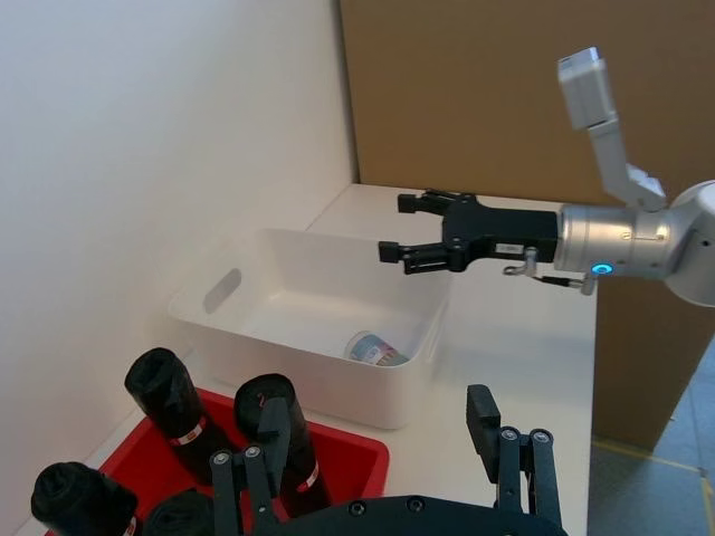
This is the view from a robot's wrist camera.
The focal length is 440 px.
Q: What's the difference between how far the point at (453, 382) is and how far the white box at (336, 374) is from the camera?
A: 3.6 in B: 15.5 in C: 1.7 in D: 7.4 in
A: A
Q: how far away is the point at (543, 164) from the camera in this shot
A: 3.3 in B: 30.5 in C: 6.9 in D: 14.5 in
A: B
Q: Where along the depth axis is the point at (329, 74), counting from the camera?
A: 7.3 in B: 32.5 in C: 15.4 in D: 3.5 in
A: B
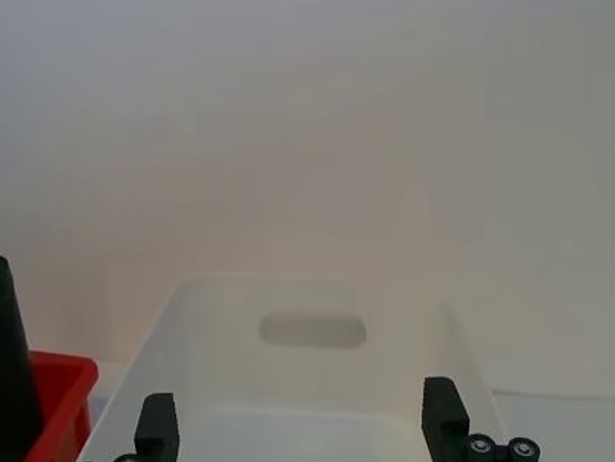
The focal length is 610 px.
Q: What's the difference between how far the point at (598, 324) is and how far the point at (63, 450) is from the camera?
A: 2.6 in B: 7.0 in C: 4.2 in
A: C
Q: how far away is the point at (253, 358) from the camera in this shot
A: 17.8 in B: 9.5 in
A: A
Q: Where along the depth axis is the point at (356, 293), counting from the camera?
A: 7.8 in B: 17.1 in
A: B
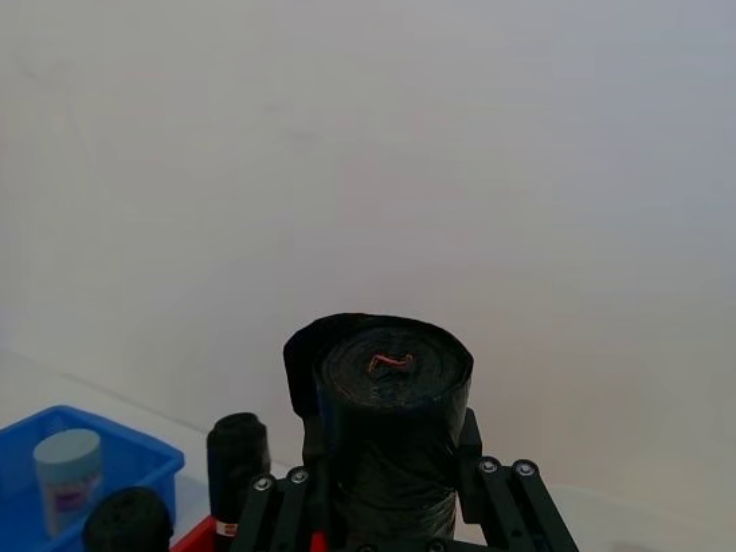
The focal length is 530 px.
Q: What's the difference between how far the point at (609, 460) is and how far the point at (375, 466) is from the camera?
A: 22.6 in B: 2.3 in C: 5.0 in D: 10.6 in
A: D
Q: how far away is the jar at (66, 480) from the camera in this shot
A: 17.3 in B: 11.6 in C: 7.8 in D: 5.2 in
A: A
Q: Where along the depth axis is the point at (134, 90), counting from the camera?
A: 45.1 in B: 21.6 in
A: B
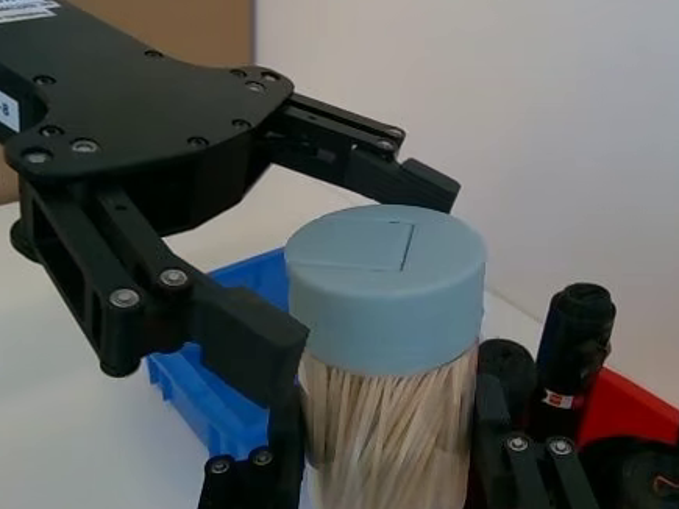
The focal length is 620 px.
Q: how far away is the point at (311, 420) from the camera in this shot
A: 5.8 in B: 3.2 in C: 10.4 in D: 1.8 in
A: A
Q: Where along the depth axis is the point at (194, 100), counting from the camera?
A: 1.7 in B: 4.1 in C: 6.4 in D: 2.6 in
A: C
